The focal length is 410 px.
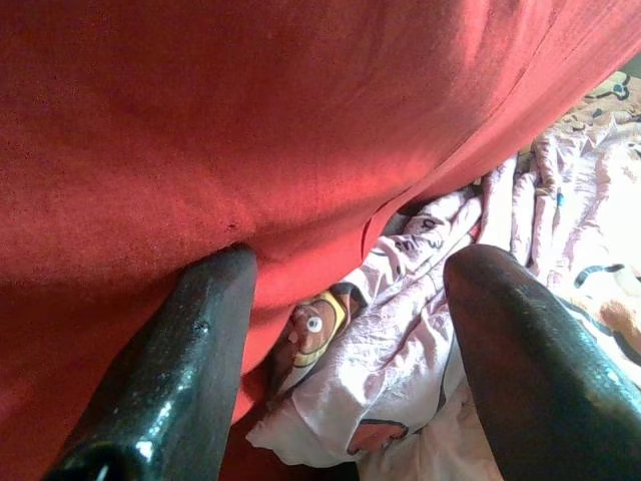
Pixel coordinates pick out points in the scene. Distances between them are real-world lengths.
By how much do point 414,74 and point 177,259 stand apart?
0.06 metres

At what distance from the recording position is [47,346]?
84 millimetres

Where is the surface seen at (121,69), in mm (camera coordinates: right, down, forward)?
(-29, -25, 58)

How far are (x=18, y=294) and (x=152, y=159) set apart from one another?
0.105 ft

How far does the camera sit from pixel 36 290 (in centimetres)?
6.7

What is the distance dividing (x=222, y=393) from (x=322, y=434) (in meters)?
0.30

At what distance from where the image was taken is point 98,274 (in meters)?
0.07

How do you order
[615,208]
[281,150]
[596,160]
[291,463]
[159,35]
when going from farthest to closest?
[596,160] > [615,208] > [291,463] > [281,150] > [159,35]

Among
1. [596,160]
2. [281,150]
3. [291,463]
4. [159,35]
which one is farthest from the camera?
[596,160]

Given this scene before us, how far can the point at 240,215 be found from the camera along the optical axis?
8.7 centimetres

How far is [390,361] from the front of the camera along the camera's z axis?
364 mm

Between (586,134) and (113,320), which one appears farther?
(586,134)

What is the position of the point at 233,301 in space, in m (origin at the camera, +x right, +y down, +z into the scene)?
(-0.019, 0.012, 0.084)

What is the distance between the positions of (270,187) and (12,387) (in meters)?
0.07

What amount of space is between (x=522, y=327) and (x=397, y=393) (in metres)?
0.31

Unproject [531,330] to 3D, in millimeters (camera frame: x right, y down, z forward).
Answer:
(34, 14, 65)

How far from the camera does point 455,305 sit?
0.327 feet

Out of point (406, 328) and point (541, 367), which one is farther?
point (406, 328)

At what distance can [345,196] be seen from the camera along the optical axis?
10.9 centimetres

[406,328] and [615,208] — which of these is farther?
[615,208]

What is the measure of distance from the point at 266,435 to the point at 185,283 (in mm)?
306

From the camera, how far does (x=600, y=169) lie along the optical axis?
2.411 ft

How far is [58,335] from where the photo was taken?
0.272ft
